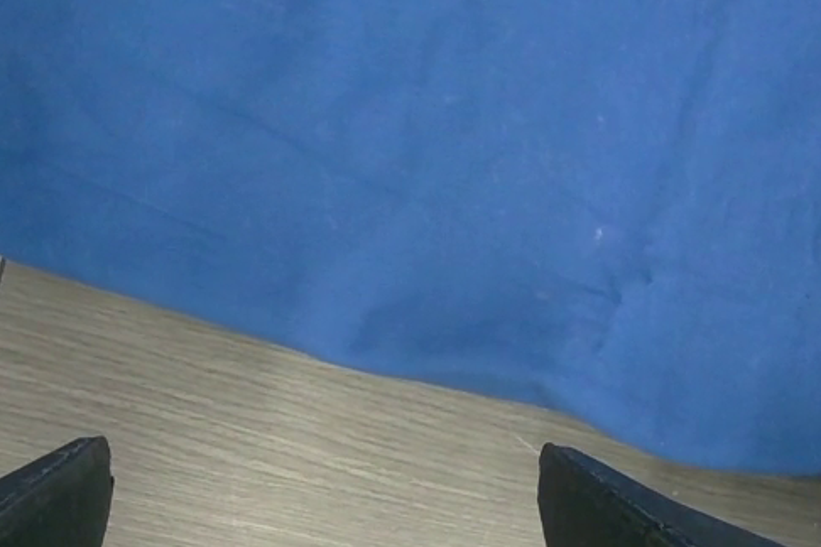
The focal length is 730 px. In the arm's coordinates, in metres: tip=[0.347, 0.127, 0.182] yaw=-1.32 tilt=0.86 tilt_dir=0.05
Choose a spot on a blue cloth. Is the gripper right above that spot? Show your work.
Blue cloth: at (610, 188)
Spot straight below the gripper: (236, 394)
Error right in the image ≈ 0.164 m
Error up in the image ≈ 0.092 m
Image right, in the arm's axes = (cos(yaw), sin(yaw)) = (cos(-1.32), sin(-1.32)) = (0.248, -0.969)
Image up, in the arm's axes = (-sin(yaw), cos(yaw)) = (0.969, 0.248)
Move = error right × image right + error up × image up = 0.164 × (0.248, -0.969) + 0.092 × (0.969, 0.248) = (0.130, -0.136) m
New position = tip + move = (0.347, 0.127) + (0.130, -0.136) = (0.477, -0.009) m
Distance to move = √(0.130² + (-0.136)²) = 0.188 m
Lined up (within 0.02 m)? 0.188 ≥ 0.02, so no
